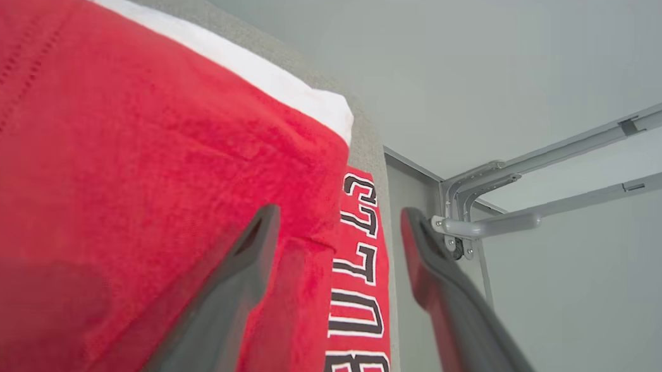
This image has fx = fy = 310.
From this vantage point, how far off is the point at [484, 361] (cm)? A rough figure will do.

5 cm or so.

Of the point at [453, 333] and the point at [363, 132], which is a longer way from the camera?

It's the point at [363, 132].

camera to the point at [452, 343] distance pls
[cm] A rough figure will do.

6 cm, roughly.

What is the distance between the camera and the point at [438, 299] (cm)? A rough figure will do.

I'd estimate 7 cm.

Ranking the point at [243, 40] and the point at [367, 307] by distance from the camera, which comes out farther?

It would be the point at [243, 40].

